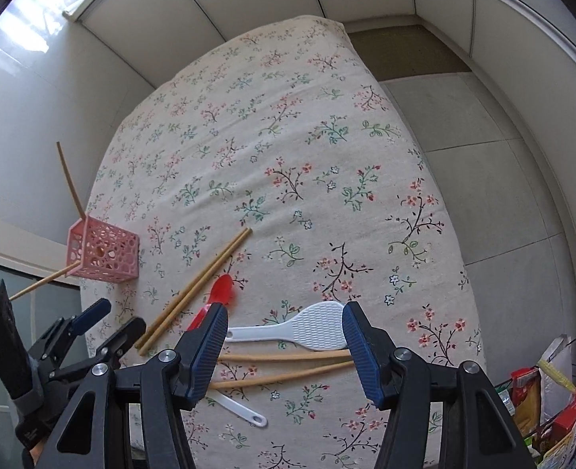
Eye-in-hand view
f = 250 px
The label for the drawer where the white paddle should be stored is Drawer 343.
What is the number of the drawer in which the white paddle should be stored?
The white paddle should be stored in Drawer 343.
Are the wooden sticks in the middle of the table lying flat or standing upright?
The wooden sticks are lying flat on the table.
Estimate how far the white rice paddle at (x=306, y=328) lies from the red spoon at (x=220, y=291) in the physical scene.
Best guess: 100 millimeters.
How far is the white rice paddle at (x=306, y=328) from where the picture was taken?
Approximately 211 millimeters.
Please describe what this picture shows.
The picture shows a table with a floral covering on which wooden sticks, a red spoon, a white paddle and a pink basket are placed, with black gripper parts visible at the lower edge.
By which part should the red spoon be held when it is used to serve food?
By its handle.
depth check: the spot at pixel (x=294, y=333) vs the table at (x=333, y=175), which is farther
The table at (x=333, y=175), I'd say.
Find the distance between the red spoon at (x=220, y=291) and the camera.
Its depth is about 250 millimeters.
